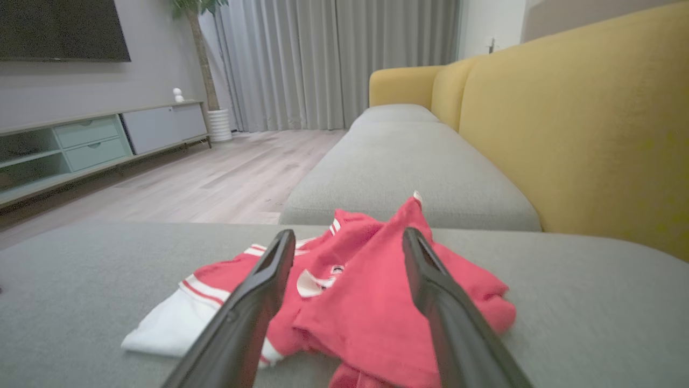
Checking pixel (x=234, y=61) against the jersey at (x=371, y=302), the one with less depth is the jersey at (x=371, y=302).
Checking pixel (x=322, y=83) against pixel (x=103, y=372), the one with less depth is pixel (x=103, y=372).
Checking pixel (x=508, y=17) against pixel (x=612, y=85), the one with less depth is pixel (x=612, y=85).
